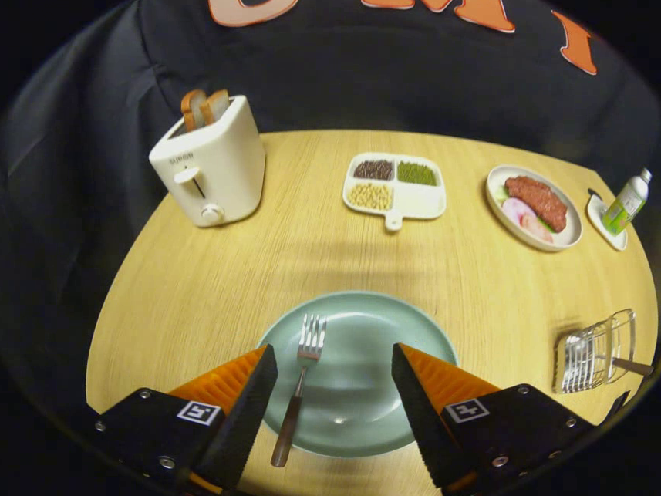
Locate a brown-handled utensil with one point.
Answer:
[631,365]

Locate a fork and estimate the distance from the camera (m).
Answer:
(300, 382), 0.227 m

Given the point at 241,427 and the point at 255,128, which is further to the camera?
the point at 255,128

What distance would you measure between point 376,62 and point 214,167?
491 millimetres

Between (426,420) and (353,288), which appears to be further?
(353,288)

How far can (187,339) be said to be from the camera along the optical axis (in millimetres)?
282

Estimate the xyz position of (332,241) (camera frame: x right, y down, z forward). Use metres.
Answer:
(0.003, -0.012, 0.368)

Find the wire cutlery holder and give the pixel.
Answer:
(595, 351)

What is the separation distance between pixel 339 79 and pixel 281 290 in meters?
0.599

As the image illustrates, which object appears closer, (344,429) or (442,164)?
(344,429)

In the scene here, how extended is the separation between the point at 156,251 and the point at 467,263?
518 millimetres

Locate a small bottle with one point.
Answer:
[625, 202]

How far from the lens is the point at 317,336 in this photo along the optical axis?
26.8 centimetres

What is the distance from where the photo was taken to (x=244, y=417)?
7.9cm

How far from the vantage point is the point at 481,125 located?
51.6cm

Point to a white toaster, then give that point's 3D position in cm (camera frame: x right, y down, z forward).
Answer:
[210, 163], at (-16.1, -12.9, 29.7)

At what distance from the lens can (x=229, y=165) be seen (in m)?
0.317

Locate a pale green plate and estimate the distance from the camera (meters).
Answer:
(367,329), 0.269 meters

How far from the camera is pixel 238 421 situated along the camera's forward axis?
0.072 meters

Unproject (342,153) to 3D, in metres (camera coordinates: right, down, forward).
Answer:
(0.025, -0.242, 0.527)

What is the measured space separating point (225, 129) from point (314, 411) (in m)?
0.403

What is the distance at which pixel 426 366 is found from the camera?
0.373ft

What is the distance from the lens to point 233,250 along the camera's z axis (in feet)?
1.220
